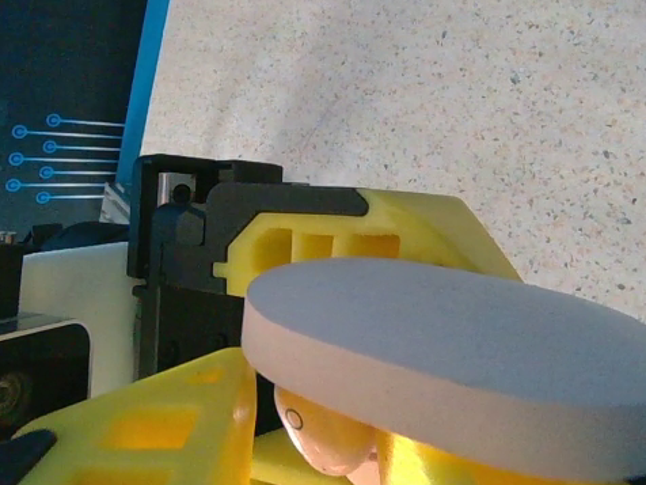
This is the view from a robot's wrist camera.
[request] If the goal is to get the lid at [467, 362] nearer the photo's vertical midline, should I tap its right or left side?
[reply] right
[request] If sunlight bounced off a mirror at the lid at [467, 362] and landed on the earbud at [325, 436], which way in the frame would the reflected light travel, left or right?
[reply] left
